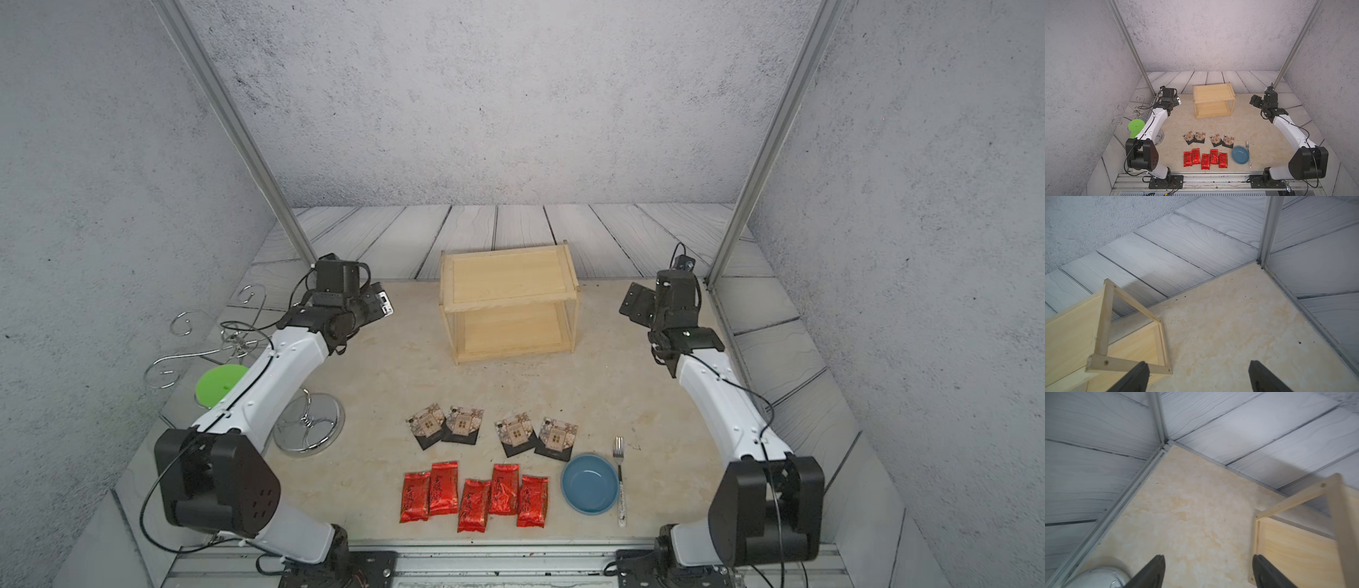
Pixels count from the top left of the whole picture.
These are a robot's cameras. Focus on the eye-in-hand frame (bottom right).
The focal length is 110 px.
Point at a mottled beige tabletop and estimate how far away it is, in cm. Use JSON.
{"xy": [1189, 511], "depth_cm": 33.7}
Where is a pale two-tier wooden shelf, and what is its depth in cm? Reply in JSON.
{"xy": [1291, 553], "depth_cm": 31.7}
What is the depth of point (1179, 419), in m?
0.323
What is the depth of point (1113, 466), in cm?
31.4
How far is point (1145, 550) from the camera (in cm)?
27.9
